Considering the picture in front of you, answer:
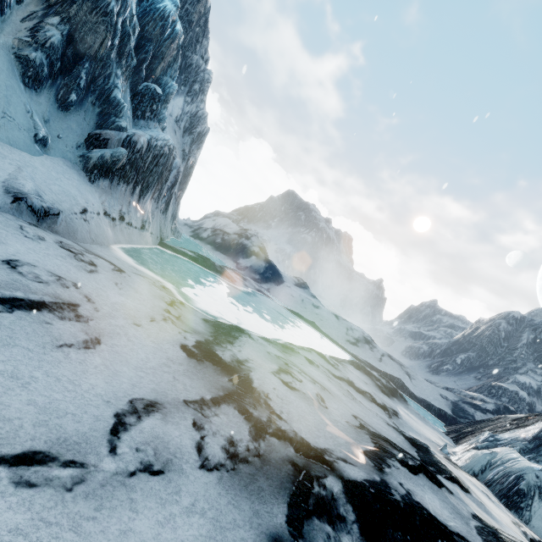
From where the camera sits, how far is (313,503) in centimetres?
352

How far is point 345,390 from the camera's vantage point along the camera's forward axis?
10.1 metres

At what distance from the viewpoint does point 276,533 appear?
9.77 feet

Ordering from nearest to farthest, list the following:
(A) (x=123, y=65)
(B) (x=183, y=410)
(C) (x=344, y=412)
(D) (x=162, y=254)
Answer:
1. (B) (x=183, y=410)
2. (C) (x=344, y=412)
3. (A) (x=123, y=65)
4. (D) (x=162, y=254)

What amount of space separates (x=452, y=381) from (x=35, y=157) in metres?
57.7

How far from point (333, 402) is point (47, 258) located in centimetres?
773

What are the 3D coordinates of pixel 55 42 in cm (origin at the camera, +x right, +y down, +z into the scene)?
(-800, -847, 1006)

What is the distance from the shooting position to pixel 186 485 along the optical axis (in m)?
3.00

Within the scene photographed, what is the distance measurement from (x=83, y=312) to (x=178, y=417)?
8.87ft

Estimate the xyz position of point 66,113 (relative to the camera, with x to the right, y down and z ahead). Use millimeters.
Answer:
(-8425, -6472, 11164)

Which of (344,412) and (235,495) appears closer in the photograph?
(235,495)

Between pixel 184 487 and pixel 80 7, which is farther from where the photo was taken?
pixel 80 7

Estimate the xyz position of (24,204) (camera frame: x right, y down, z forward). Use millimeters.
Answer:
(-6330, -1705, 6949)

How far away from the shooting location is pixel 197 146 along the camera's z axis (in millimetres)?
28891

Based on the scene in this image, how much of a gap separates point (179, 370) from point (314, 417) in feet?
9.63

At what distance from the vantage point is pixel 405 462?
5398mm

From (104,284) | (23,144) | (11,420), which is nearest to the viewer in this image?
(11,420)

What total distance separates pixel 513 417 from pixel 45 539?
85.8ft

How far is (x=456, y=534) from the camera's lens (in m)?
4.08

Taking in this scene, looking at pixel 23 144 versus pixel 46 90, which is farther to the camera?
pixel 46 90

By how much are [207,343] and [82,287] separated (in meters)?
2.99

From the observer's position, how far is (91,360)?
4.01m

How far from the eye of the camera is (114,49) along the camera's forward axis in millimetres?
11898
